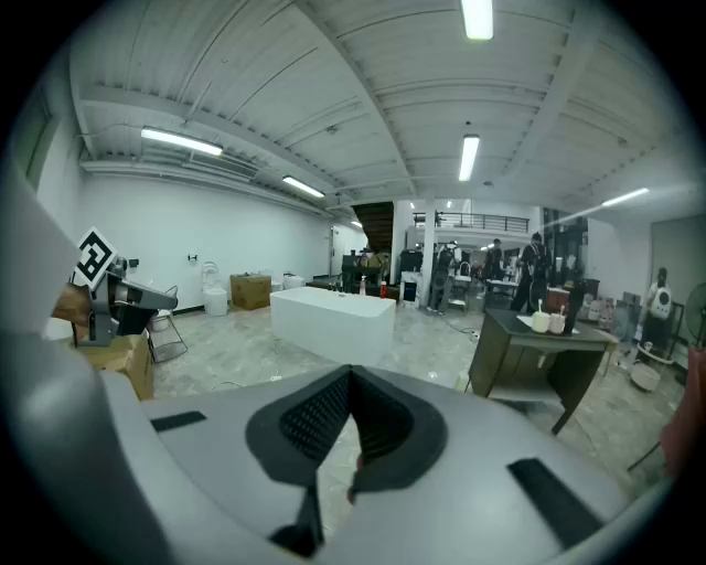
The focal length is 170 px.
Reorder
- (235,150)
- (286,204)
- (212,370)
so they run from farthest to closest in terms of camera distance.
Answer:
(286,204) → (235,150) → (212,370)

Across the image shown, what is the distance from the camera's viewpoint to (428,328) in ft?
8.362

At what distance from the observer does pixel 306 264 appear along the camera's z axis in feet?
17.351

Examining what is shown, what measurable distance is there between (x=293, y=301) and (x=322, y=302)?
1.124 feet

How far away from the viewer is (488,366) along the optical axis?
777mm

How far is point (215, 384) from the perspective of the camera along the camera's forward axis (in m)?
1.045

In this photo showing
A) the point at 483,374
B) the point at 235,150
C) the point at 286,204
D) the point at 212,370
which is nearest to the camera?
the point at 483,374

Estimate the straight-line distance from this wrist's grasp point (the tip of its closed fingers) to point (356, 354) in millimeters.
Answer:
1499

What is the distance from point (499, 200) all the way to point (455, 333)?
3251 mm

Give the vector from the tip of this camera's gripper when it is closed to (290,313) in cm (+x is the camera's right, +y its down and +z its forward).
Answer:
(-74.3, 27.8, 173.8)

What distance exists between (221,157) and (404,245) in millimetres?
5104

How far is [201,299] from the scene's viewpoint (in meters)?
2.620

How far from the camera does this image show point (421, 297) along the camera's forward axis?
12.312ft

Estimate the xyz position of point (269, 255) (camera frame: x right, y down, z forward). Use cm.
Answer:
(-225.3, -79.2, 406.1)

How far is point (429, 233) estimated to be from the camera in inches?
145.55

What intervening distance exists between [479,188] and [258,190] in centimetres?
498.3

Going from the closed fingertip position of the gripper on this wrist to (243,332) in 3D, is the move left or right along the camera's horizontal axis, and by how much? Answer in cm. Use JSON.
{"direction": "left", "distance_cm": 158.0}

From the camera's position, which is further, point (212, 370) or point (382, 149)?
point (382, 149)

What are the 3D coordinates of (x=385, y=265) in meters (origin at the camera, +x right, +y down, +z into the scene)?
(0.825, -0.548, 4.466)

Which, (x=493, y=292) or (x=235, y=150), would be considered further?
(x=493, y=292)

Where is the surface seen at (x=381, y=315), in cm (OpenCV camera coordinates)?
(24.0, 27.5, 151.6)

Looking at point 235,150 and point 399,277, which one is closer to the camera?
point 235,150

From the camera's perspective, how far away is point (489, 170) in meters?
2.263

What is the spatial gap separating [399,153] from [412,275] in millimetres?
2357

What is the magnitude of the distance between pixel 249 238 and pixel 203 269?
1.354 metres

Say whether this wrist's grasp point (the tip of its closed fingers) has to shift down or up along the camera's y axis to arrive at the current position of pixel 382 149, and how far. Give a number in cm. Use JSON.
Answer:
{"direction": "up", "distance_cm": 231.6}

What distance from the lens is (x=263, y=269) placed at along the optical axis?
393.1cm
